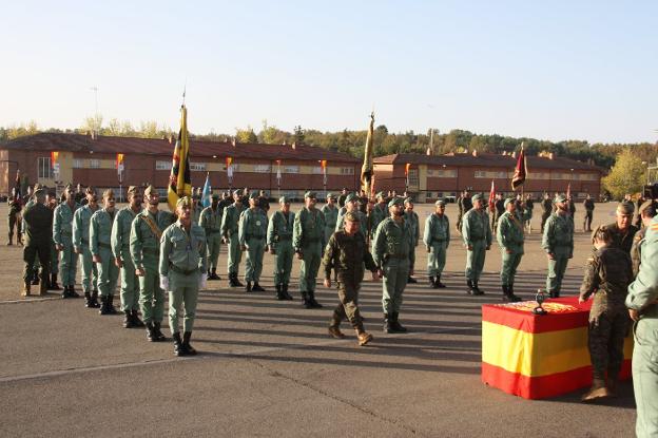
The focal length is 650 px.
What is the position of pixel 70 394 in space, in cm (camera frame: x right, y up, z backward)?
(-275, -186, -693)

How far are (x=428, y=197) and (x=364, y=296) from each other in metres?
64.5

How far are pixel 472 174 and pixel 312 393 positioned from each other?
74.9 metres

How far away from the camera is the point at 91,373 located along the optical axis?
25.4 feet

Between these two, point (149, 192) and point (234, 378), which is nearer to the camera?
point (234, 378)

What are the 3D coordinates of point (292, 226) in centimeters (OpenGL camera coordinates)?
(-79, -16, -1415)

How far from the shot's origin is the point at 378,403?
679 centimetres

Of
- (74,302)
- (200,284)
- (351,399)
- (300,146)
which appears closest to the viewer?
(351,399)

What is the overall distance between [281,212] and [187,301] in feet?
18.0

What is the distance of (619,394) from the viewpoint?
736cm

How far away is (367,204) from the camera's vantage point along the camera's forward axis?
17734 millimetres

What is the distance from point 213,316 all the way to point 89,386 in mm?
4238

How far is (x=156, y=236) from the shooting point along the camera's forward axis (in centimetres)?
980

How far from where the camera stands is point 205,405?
21.7 ft

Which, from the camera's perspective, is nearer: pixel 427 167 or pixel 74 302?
pixel 74 302

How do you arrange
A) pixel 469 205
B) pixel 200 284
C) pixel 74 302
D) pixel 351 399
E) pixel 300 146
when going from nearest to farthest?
pixel 351 399 → pixel 200 284 → pixel 74 302 → pixel 469 205 → pixel 300 146

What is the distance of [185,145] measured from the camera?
1191 centimetres

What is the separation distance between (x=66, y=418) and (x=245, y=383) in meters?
1.97

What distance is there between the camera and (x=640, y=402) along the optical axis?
4992 mm

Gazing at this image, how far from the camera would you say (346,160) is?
7312 centimetres

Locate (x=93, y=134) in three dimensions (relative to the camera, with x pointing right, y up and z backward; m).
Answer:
(-24.21, 8.67, -67.00)

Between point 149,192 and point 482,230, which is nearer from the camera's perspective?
point 149,192

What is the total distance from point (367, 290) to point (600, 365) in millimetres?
7500
